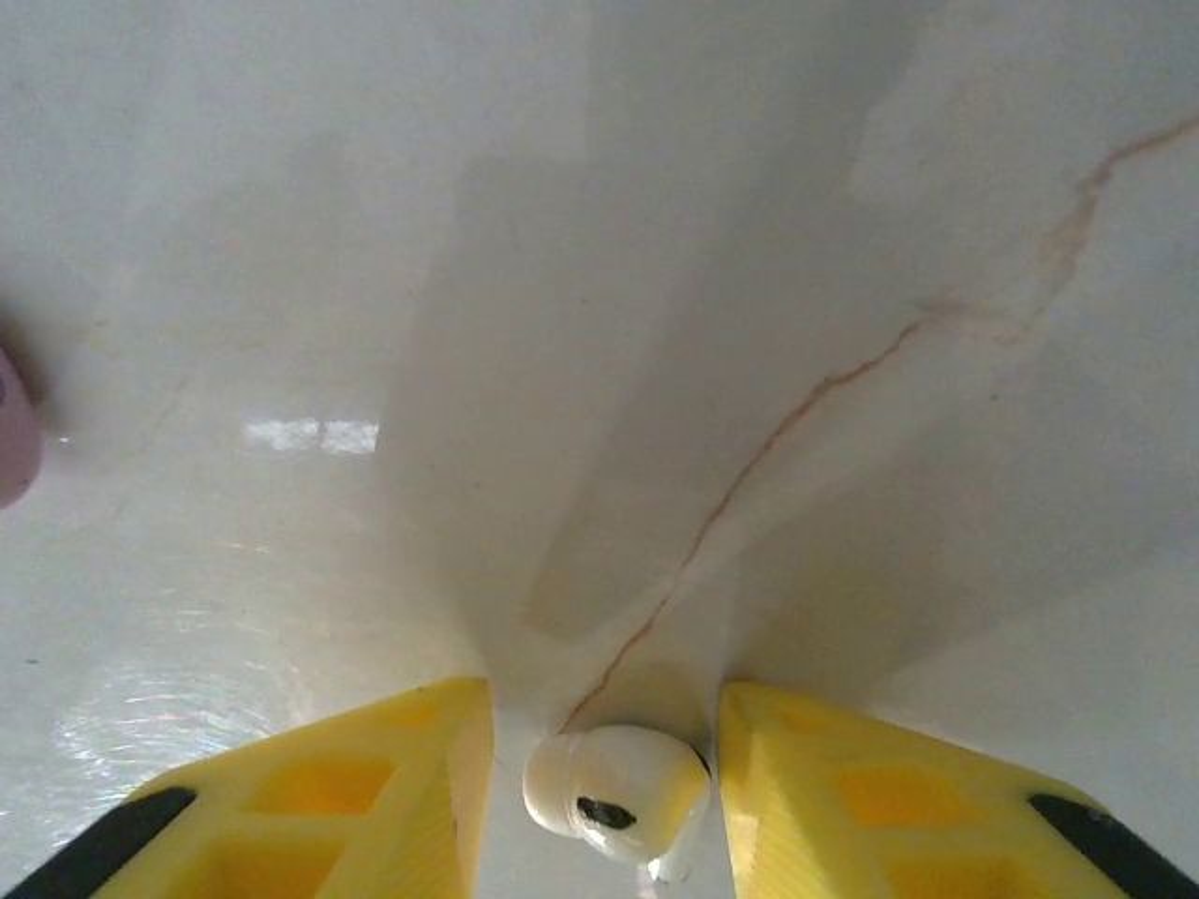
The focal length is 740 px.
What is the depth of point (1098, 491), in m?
0.067
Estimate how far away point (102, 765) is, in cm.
11.5
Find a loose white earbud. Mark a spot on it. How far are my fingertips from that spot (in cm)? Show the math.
Where the fingertips would meet: pixel (606, 712), depth ≈ 9.4 cm
Loose white earbud: pixel (617, 793), depth ≈ 8.6 cm
Forward = object depth - fingertip depth = 8.6 - 9.4 = -0.8 cm
Right of the fingertips ≈ 0.1 cm
Down from the fingertips ≈ 0.7 cm
Total distance = sqrt(forward^2 + right^2 + down^2) = sqrt((-0.8)^2 + 0.1^2 + 0.7^2) = 1.1 cm
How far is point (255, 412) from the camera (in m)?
0.073
